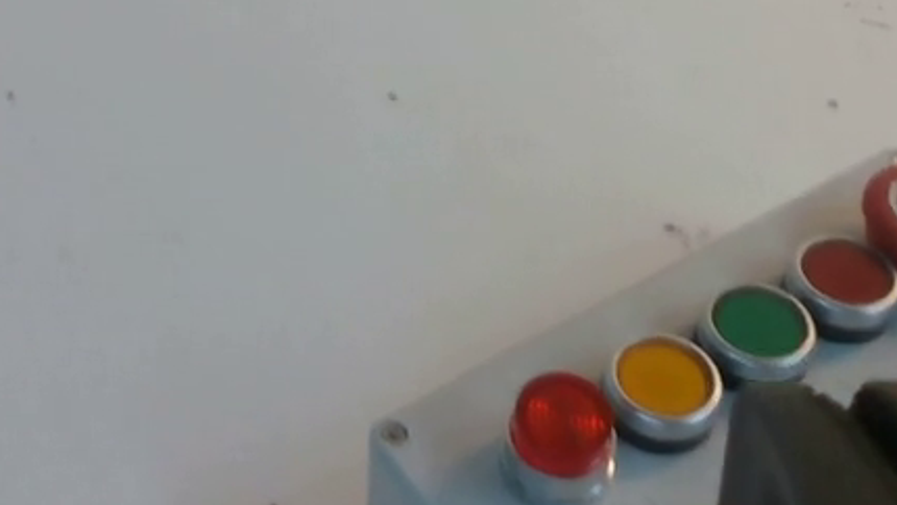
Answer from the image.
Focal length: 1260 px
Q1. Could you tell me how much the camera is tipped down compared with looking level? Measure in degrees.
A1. 48

